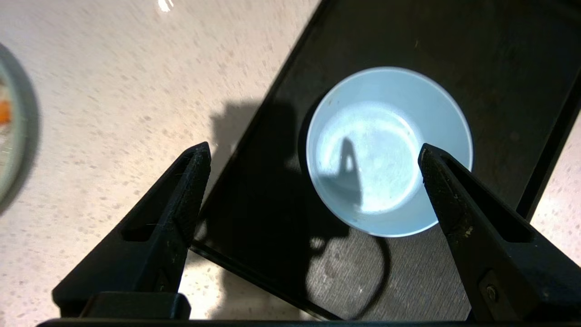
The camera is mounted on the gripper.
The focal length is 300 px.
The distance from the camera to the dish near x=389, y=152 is 25.3 cm.
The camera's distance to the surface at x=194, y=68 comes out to 26.8 cm.
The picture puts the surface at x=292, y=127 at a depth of 26.5 cm.
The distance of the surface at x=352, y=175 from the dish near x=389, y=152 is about 3.7 cm.
